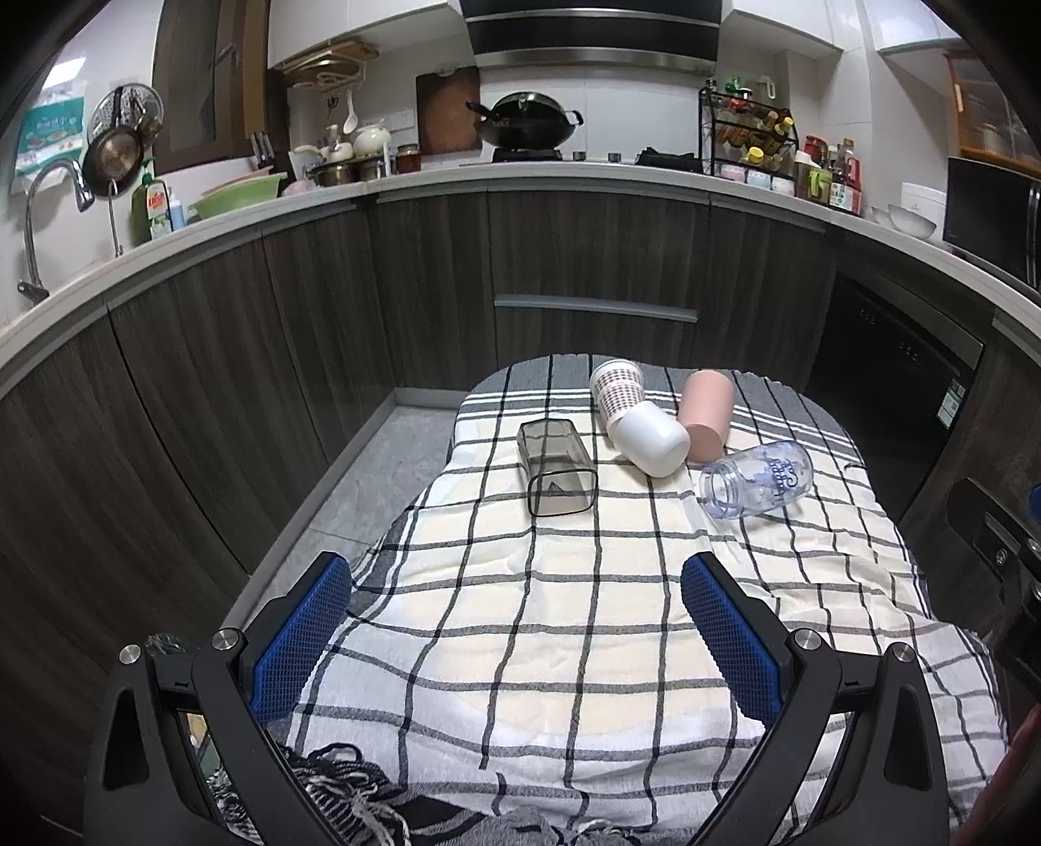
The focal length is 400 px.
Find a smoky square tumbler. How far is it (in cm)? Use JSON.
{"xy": [557, 467], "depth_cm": 36.9}
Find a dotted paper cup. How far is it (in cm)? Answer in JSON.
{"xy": [615, 389], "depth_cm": 47.0}
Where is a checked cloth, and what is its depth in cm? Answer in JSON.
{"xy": [554, 619], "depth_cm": 29.7}
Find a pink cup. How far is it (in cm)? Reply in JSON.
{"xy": [703, 414], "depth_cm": 42.2}
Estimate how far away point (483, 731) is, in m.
0.223
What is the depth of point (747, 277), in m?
0.906
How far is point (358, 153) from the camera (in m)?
1.220
